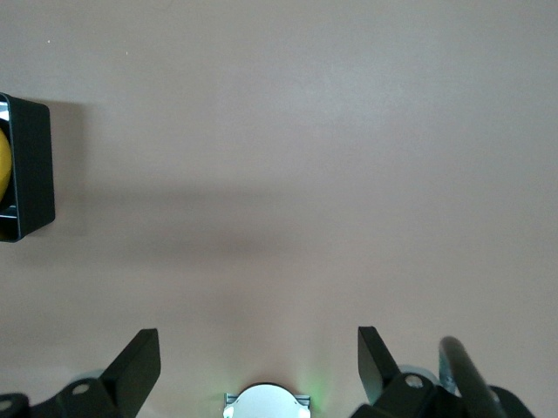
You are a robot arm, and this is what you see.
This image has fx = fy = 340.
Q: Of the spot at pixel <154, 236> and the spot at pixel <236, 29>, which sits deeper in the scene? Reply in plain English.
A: That would be the spot at pixel <154, 236>.
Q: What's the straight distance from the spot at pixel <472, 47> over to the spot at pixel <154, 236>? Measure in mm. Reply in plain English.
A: 671 millimeters
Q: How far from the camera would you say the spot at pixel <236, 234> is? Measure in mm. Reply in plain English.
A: Somewhere near 657 millimeters.
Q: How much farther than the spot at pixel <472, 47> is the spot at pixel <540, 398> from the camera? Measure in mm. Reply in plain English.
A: 147 millimeters more distance.
